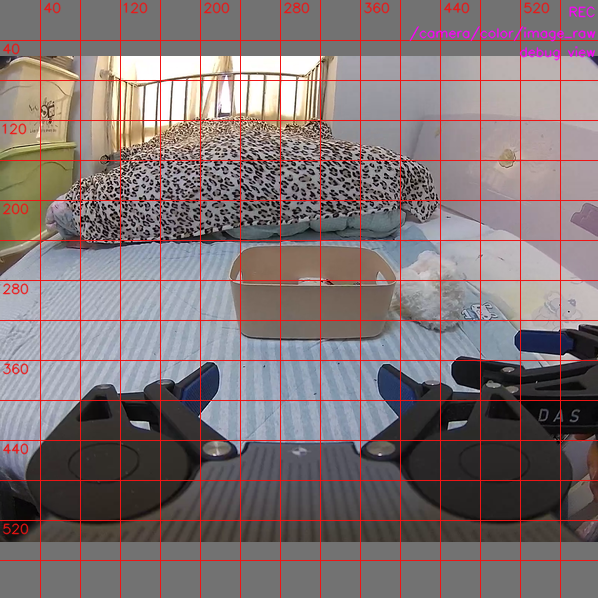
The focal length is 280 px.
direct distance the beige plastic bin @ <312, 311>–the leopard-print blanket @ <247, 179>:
0.585 metres
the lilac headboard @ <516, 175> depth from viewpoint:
0.780 metres
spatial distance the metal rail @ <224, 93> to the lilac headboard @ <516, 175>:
1.994 metres
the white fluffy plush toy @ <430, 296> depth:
0.519 metres
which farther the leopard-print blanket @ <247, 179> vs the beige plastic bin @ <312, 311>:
the leopard-print blanket
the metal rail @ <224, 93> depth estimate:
1.650 metres
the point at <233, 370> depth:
0.419 metres
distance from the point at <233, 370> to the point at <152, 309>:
0.261 metres
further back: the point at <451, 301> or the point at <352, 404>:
the point at <451, 301>
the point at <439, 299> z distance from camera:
0.509 metres
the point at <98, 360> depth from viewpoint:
0.390 metres
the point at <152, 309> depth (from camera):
0.540 metres
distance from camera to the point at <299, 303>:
0.452 metres
